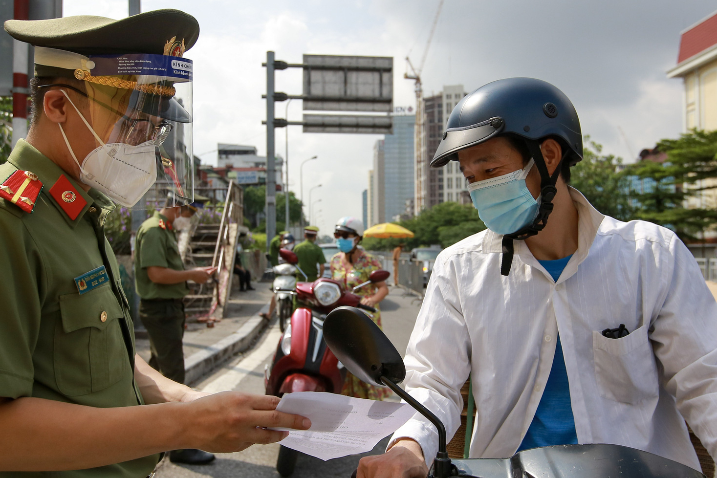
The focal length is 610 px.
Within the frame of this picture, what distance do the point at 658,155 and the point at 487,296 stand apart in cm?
6314

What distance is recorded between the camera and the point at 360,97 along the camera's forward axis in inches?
615

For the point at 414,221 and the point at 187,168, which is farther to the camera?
the point at 414,221

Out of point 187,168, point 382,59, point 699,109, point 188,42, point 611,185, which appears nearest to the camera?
point 188,42

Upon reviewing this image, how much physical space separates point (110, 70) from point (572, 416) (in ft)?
4.95

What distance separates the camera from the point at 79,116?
1407mm

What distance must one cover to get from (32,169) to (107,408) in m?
0.56

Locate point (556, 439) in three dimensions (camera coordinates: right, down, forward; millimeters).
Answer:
(570, 575, 1727)

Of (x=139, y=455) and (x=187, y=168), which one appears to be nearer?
(x=139, y=455)

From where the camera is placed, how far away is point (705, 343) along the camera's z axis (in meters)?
1.67

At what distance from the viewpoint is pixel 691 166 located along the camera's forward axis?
1074 inches

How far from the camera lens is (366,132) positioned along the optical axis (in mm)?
15969

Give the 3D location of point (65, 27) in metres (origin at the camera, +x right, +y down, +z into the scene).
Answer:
(-0.63, -0.46, 1.37)

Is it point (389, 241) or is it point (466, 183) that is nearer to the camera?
point (466, 183)

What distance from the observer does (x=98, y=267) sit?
55.1 inches

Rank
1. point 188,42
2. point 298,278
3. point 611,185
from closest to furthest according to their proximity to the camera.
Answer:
point 188,42
point 298,278
point 611,185

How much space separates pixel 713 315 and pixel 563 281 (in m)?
0.42

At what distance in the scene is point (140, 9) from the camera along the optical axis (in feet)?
24.9

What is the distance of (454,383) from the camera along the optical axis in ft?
5.95

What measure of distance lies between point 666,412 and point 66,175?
176 centimetres

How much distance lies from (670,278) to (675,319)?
13cm

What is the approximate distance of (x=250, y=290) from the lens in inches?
756

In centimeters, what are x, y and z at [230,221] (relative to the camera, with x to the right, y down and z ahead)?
(-382, -52, 1865)
